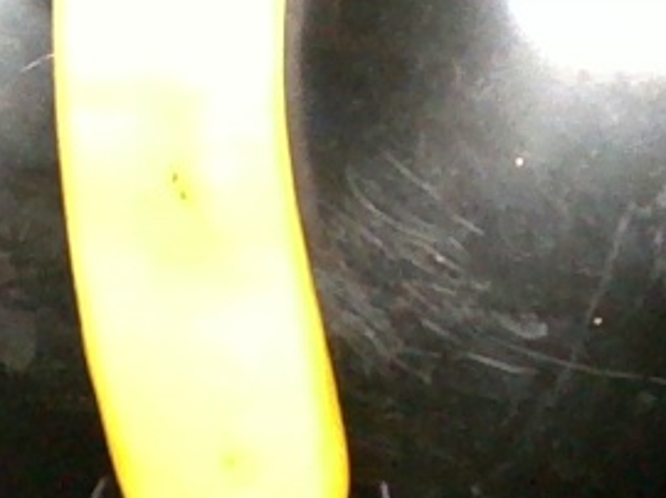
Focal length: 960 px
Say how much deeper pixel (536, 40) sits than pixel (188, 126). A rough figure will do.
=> 0.06 m
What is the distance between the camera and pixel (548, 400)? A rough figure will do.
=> 0.18 m
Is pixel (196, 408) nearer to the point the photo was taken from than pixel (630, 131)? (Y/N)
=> Y
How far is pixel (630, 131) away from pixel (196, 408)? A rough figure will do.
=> 0.10 m
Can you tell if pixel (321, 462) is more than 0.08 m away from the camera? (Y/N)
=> Y
